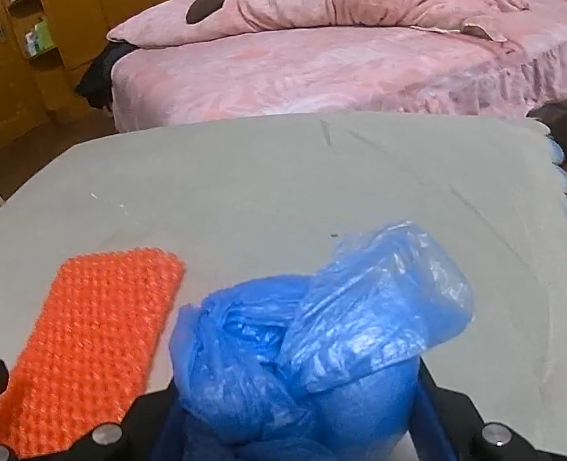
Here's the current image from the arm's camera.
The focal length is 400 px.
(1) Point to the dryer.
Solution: No dryer in view, so I can't say.
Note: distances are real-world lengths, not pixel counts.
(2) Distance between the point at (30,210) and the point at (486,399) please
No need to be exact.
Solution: That's roughly 44 centimeters.
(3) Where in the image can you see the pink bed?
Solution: (367,49)
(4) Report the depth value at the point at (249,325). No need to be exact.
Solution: Around 10 centimeters.
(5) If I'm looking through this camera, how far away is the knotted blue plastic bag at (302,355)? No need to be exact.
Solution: The camera is 9 centimeters from the knotted blue plastic bag at (302,355).
